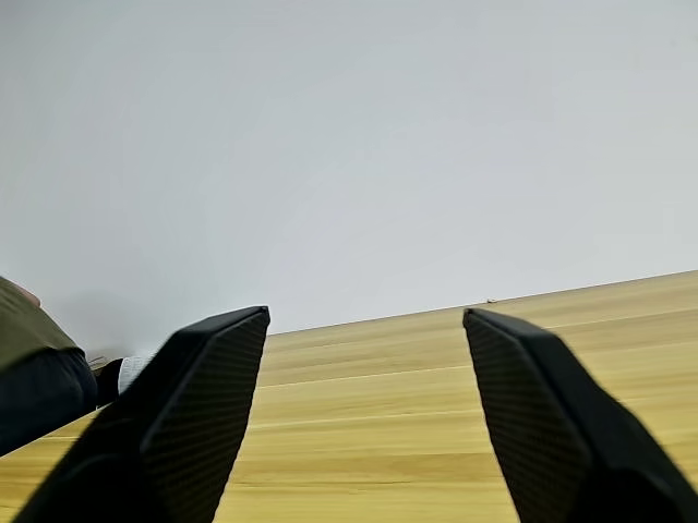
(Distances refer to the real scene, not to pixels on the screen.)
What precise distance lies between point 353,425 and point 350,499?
0.341 ft

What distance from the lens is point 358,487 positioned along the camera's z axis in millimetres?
268

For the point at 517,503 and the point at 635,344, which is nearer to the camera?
the point at 517,503

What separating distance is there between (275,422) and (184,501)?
37.0 cm

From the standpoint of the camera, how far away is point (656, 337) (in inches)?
16.51

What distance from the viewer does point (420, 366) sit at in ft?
1.575

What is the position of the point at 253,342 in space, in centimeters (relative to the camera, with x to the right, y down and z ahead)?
(-2.7, 1.6, 8.9)

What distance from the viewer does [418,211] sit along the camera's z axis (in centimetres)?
70.5

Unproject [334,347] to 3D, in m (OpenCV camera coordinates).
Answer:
(-0.039, 0.125, 0.640)

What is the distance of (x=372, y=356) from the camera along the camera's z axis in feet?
1.805

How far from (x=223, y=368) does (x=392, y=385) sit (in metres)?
0.391

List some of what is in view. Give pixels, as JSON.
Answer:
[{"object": "wall", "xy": [349, 132]}]

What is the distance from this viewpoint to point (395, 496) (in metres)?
0.252

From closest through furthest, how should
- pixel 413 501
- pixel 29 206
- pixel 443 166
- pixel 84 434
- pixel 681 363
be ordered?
1. pixel 84 434
2. pixel 413 501
3. pixel 681 363
4. pixel 443 166
5. pixel 29 206

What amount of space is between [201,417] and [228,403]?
0.012m

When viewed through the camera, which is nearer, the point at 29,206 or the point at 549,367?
the point at 549,367

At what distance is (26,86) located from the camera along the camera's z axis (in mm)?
832

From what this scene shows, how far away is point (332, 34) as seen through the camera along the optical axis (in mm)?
661
